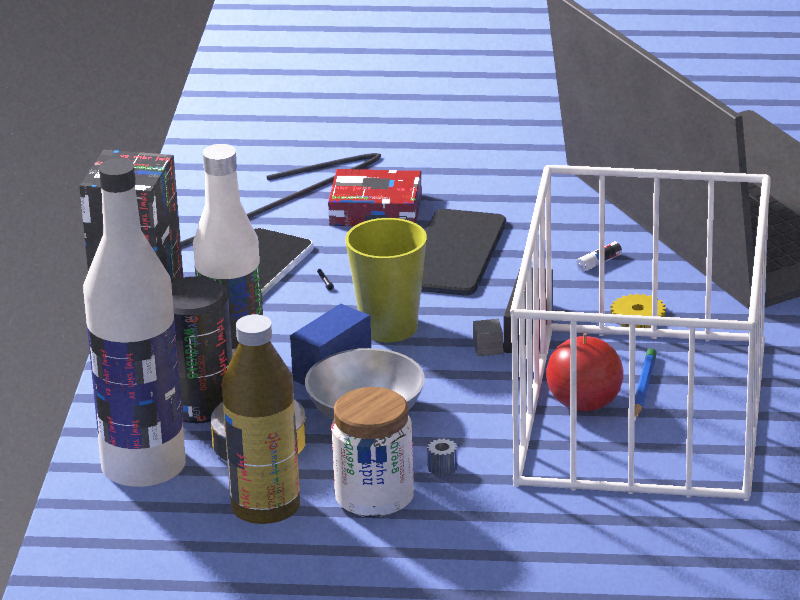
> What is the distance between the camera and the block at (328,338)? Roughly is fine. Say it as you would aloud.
Nine feet
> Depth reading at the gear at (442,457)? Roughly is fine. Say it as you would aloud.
Eight feet
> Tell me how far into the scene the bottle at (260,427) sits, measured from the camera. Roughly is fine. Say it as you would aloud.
Eight feet
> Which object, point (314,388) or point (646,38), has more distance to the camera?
Point (646,38)
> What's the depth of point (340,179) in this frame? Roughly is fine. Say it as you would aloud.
Ten feet
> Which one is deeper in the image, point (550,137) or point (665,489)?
Point (550,137)
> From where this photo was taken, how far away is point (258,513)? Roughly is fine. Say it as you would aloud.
Eight feet
